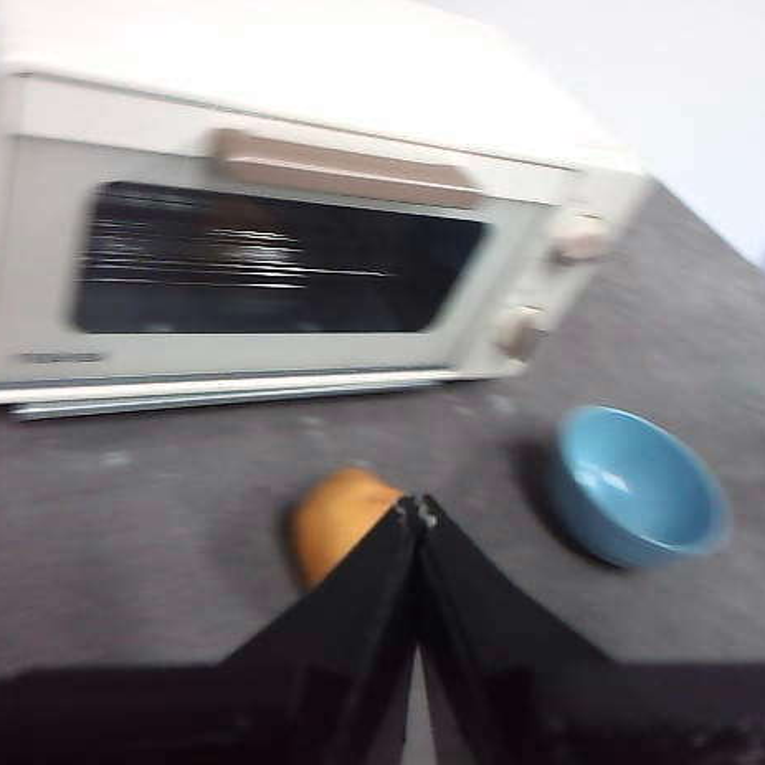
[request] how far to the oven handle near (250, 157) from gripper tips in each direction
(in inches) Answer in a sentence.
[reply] You'd move 2.7 inches to the left, 1.8 inches up and 8.2 inches forward.
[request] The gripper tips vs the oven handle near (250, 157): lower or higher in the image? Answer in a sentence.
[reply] The gripper tips are lower in the image.
